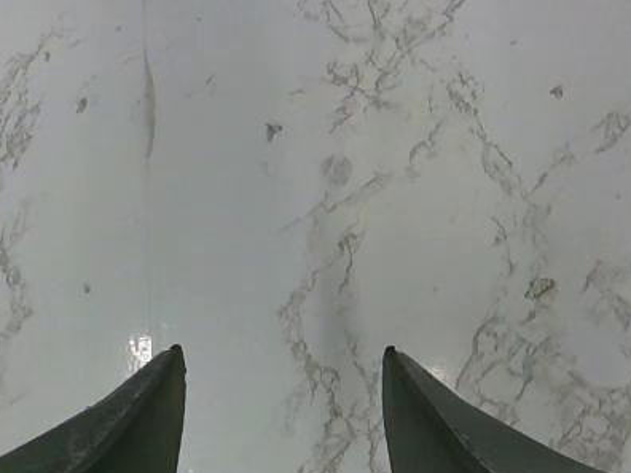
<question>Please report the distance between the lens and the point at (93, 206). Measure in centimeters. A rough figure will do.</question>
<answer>26 cm</answer>
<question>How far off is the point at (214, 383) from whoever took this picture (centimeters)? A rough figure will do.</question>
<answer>25 cm</answer>
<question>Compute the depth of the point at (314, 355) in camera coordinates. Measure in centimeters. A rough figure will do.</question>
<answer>25 cm</answer>
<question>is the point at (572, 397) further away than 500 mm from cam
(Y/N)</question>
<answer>N</answer>
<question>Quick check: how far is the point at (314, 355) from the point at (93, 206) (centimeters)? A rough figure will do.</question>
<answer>11 cm</answer>
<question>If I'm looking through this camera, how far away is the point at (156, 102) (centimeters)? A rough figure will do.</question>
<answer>27 cm</answer>
